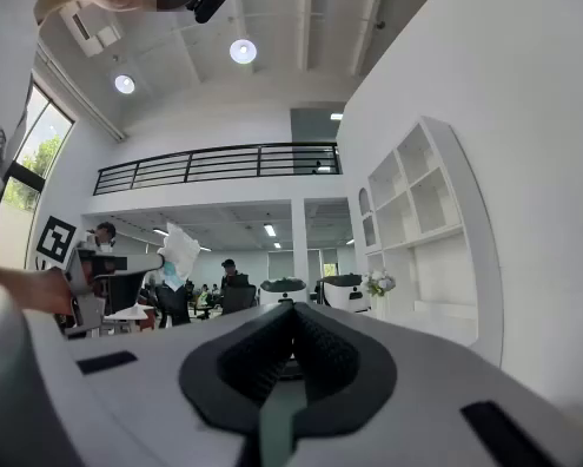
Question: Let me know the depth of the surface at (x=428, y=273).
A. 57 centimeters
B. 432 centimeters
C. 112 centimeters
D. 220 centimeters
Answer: C

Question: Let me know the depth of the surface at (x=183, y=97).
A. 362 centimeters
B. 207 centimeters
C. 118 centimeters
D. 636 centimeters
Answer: A

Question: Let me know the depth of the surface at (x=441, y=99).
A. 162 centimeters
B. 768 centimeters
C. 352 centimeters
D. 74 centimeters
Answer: D

